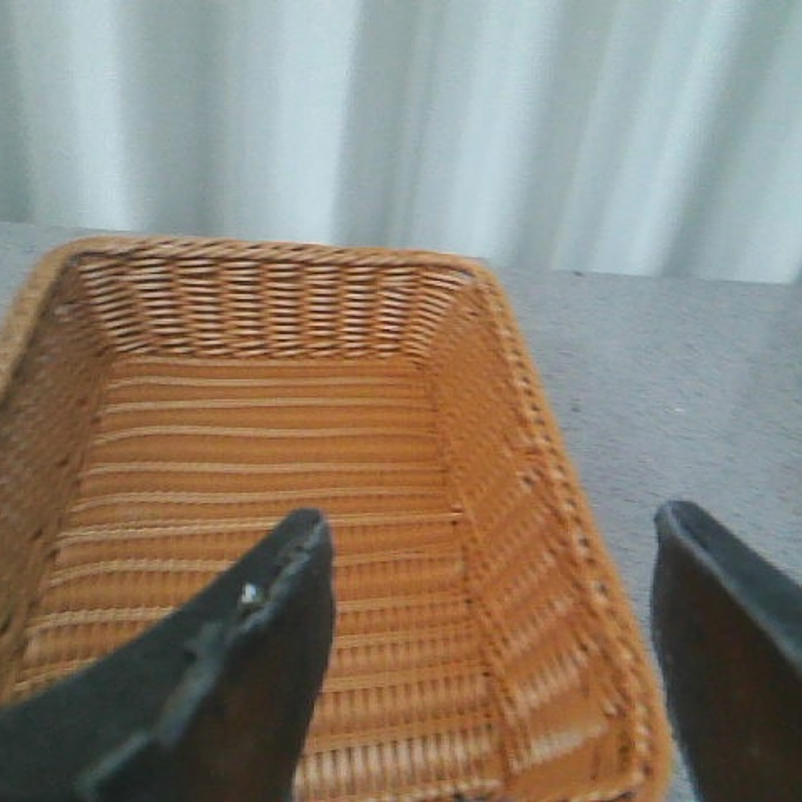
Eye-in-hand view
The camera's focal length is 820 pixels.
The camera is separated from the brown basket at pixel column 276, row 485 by 38 cm.
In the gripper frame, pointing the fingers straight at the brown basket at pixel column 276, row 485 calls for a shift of 10 cm left and 11 cm down.
